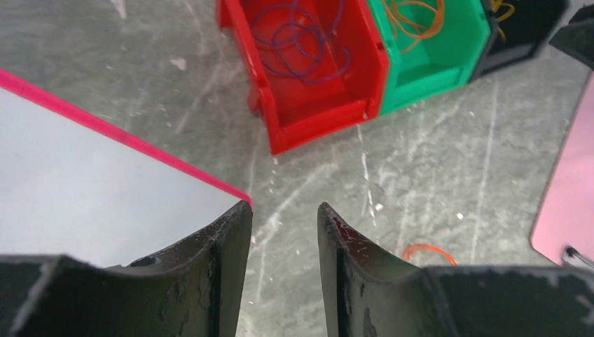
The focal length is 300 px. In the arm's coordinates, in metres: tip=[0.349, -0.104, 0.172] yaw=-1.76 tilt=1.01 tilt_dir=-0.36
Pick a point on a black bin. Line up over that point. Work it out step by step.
Black bin: at (527, 27)
Where the gripper would land: (249, 202)
Error right in the picture ≈ 0.324 m
Error up in the picture ≈ 0.213 m
Picture right, in the arm's axes = (cos(yaw), sin(yaw)) = (cos(-1.76), sin(-1.76)) = (-0.188, -0.982)
Picture up, in the arm's axes = (-sin(yaw), cos(yaw)) = (0.982, -0.188)
Move = error right × picture right + error up × picture up = 0.324 × (-0.188, -0.982) + 0.213 × (0.982, -0.188) = (0.148, -0.358) m
New position = tip + move = (0.349, -0.104) + (0.148, -0.358) = (0.497, -0.462) m
Length of the move = √(0.148² + (-0.358)²) = 0.387 m
Lined up to begin with (within 0.02 m)? 0.387 ≥ 0.02, so no
